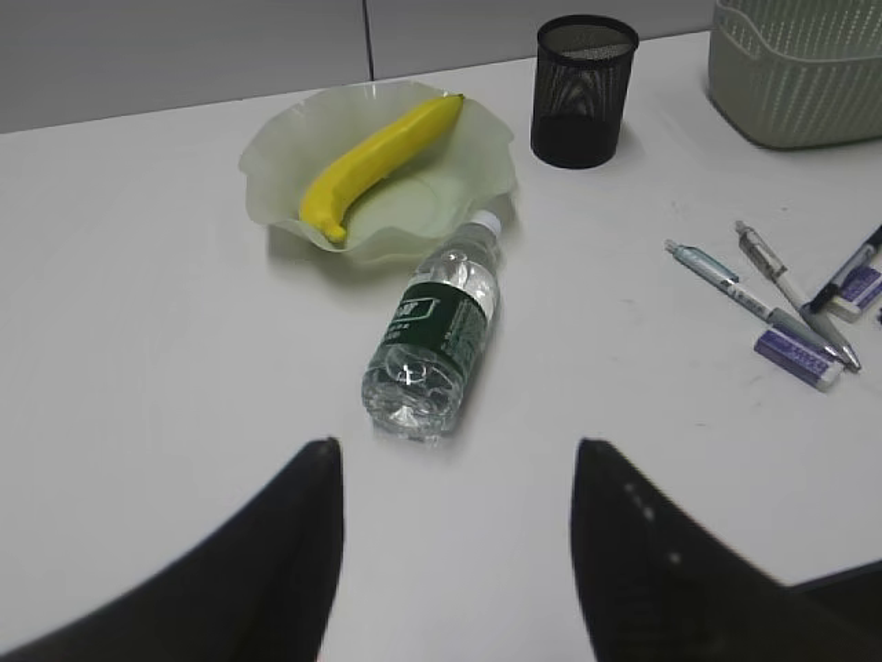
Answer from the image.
Which side of the bottle at (433, 344) is the midpoint between the blue-and-white eraser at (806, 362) and the bottle at (433, 344), right or left? right
If the goal is to get the blue-and-white eraser nearer the photo's vertical midline, should I tap its right or left side? right
